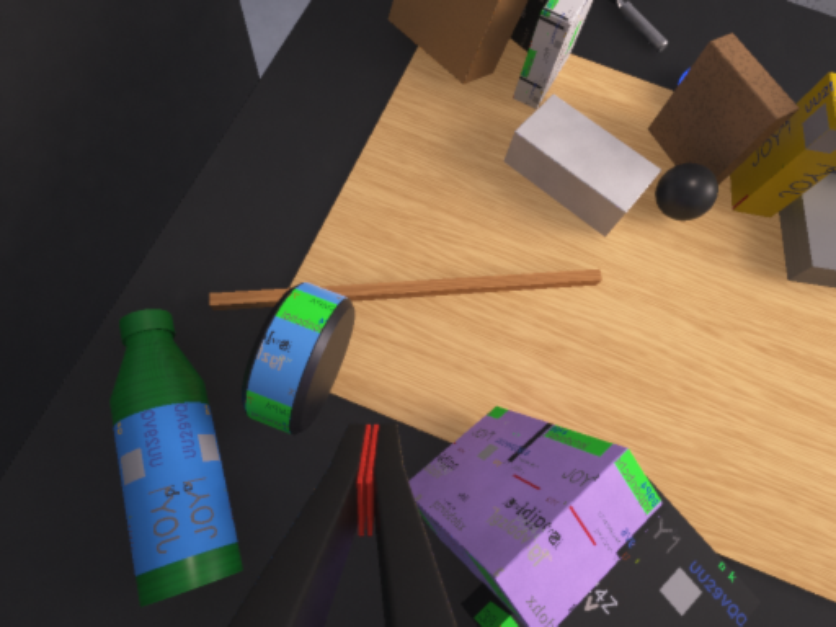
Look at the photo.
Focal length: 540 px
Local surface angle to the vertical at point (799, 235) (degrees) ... 1 deg
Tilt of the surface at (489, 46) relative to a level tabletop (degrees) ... 89 deg
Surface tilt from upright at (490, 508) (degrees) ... 25 deg
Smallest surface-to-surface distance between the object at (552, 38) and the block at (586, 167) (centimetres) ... 1.5 cm
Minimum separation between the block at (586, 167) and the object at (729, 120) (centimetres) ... 4.5 cm
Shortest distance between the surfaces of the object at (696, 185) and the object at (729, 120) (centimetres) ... 0.5 cm
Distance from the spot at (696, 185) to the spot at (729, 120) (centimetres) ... 4.9 cm
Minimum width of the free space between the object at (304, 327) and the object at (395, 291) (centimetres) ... 1.6 cm
